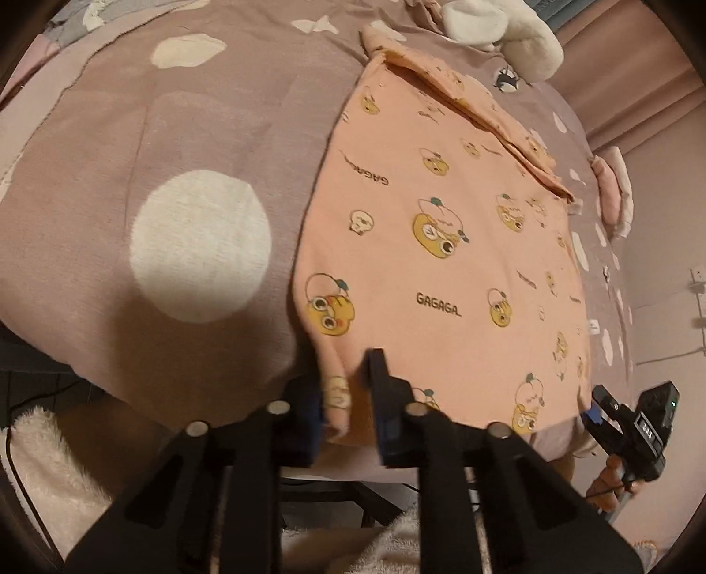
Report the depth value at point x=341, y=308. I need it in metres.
About 0.114 m from the camera.
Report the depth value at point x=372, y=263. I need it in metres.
About 0.128 m from the camera.
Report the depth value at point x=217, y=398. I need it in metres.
About 0.087 m from the camera.
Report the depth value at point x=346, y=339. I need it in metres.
About 0.111 m from the camera.
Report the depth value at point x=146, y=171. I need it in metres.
About 0.091 m from the camera.
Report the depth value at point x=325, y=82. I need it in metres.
About 0.161 m from the camera.
